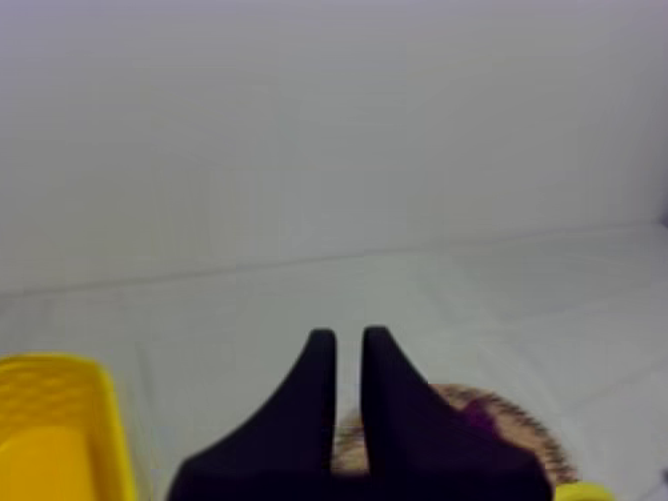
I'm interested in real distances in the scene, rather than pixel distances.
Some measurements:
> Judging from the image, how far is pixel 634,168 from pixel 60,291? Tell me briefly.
Roughly 112.0 cm.
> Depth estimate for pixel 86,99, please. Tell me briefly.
53.2 cm or so.
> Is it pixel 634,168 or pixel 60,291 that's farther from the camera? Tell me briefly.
Looks like pixel 634,168.
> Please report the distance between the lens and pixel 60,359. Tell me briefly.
44.7 cm or so.
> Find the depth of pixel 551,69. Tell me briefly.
Approximately 74.5 cm.
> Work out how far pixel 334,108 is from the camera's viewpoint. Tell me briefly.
Maybe 66.8 cm.
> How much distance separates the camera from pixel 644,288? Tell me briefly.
Roughly 92.8 cm from the viewpoint.
